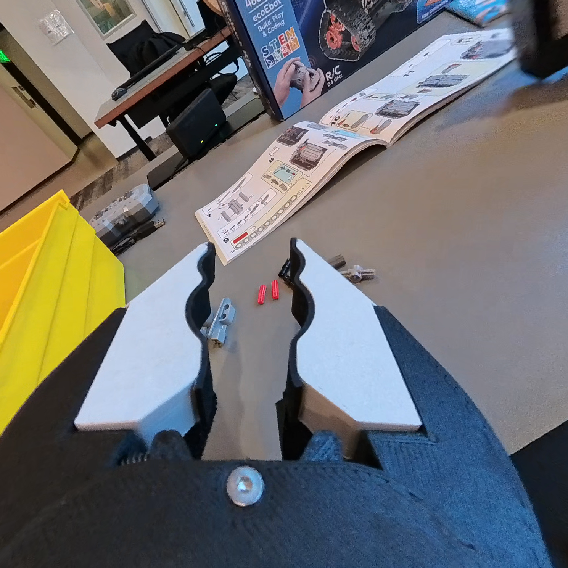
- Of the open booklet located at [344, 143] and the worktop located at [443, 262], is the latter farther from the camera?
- No.
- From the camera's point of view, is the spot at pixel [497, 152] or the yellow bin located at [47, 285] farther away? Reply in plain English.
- Of the yellow bin located at [47, 285] and the spot at pixel [497, 152], the more remote from the camera is the spot at pixel [497, 152].
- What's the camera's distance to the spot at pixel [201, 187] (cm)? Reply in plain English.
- The range from the camera to the spot at pixel [201, 187] is 40.3 cm.
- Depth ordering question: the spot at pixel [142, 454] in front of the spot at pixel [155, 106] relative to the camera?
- Yes.
